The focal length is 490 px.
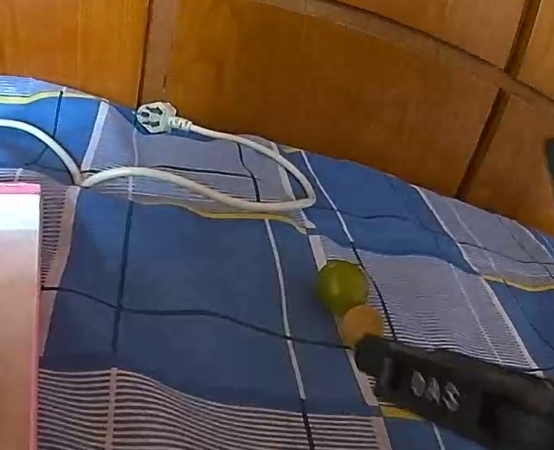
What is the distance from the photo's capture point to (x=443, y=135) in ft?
1.782

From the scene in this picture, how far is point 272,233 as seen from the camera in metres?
0.334

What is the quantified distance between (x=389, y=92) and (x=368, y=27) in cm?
7.3

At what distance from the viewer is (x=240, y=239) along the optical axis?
31.5 cm

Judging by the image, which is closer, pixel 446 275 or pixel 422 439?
pixel 422 439

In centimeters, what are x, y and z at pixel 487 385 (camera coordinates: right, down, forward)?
(6.0, 3.9, 12.2)

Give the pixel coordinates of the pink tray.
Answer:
(40, 319)

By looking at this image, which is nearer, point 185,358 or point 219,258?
point 185,358

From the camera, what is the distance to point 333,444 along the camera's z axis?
20.7 cm

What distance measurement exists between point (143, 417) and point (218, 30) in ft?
1.202

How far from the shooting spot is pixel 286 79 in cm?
47.8

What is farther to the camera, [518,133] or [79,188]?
[518,133]

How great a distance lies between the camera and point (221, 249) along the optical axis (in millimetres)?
301

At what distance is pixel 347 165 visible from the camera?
19.40 inches

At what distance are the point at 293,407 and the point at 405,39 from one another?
0.404 m

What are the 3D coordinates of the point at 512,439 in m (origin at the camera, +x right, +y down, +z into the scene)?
(0.065, 0.049, 0.110)

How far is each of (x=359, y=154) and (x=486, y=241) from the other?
0.161m

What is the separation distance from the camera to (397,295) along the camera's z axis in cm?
33.2
